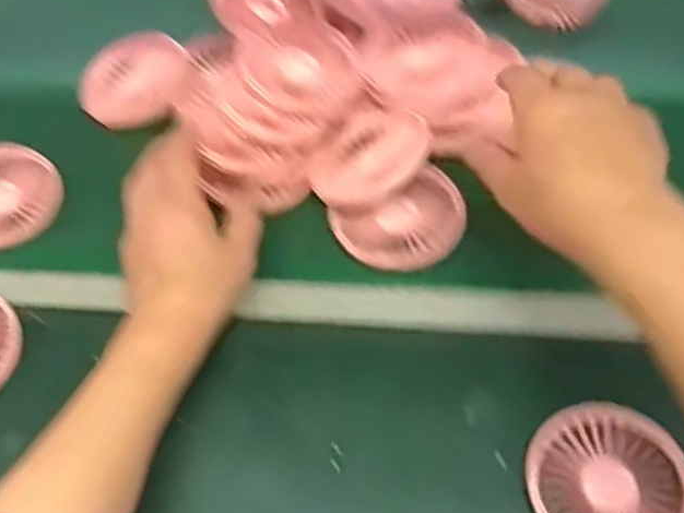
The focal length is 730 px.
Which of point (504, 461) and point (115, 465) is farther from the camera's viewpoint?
point (504, 461)

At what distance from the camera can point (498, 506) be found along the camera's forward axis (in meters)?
0.405

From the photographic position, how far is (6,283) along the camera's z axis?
0.480 meters

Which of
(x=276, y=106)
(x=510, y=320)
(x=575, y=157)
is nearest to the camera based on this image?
(x=575, y=157)

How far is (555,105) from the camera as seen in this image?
385 mm

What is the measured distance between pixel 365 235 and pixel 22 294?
0.776ft

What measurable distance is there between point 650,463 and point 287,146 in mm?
312

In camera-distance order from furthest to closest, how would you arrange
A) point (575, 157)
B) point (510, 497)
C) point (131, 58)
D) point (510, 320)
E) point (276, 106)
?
1. point (131, 58)
2. point (276, 106)
3. point (510, 320)
4. point (510, 497)
5. point (575, 157)

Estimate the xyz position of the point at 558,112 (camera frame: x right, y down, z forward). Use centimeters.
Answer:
(10.7, -7.0, 38.2)

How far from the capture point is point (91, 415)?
0.373 metres

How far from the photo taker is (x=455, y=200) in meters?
0.505

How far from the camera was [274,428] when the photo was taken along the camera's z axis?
426 millimetres

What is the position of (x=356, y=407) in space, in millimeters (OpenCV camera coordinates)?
(9, 93, 437)

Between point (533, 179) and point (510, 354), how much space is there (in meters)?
0.120

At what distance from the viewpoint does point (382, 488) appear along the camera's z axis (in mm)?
413

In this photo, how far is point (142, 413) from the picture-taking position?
0.388 metres

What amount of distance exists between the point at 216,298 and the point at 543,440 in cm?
20.8

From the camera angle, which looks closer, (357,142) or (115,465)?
(115,465)

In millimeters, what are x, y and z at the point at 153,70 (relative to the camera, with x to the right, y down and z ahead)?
(-154, -149, 601)

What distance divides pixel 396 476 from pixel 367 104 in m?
0.276

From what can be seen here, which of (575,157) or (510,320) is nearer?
(575,157)

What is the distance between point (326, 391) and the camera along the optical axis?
1.445 feet

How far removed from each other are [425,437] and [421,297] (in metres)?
0.101
